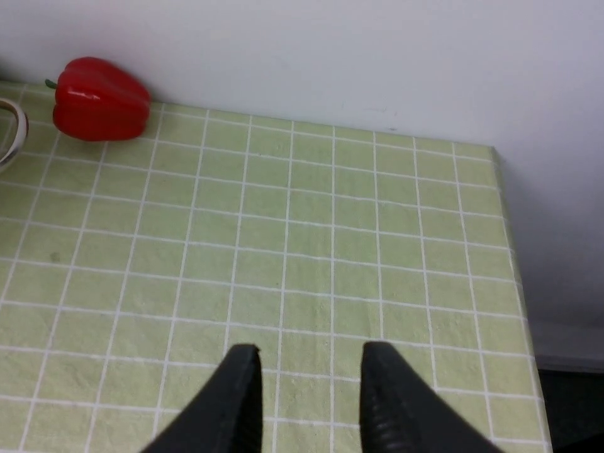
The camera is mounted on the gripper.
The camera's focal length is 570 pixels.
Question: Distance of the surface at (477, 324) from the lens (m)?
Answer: 0.552

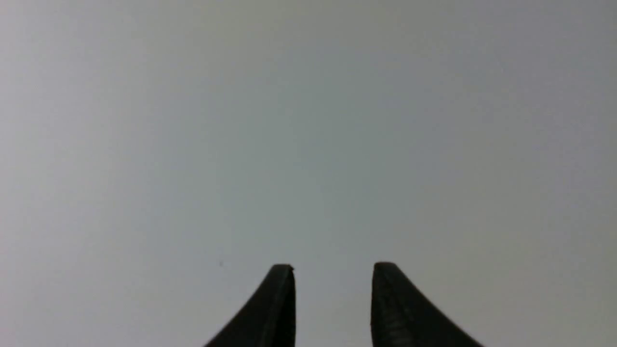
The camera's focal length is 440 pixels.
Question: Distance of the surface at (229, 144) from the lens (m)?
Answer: 0.412

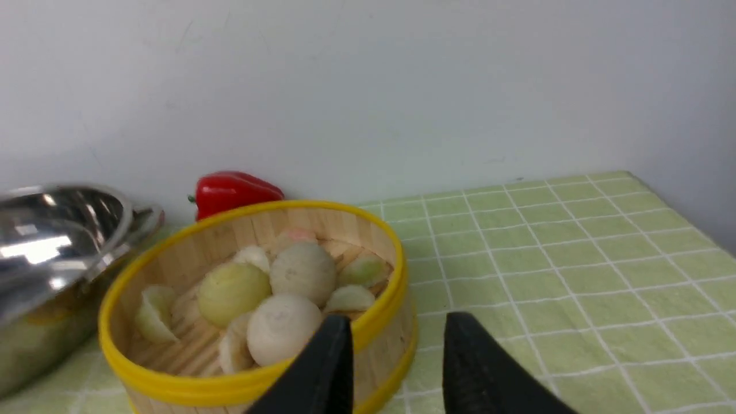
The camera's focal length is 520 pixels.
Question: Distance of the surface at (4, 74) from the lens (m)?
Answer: 0.517

